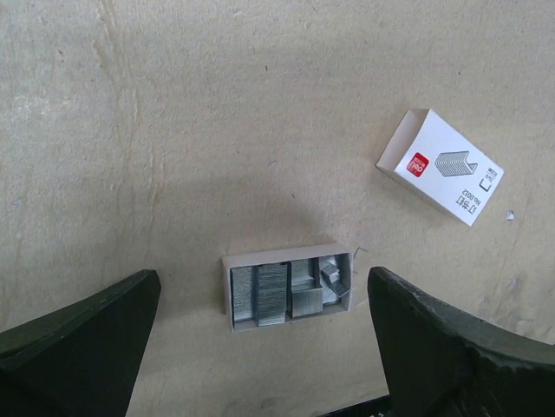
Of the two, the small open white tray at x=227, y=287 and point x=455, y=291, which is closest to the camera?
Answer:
small open white tray at x=227, y=287
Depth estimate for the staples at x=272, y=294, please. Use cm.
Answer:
15.6
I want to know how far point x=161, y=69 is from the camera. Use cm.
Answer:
13.5
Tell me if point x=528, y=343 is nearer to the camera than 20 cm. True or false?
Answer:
True
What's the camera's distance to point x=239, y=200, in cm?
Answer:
15.6
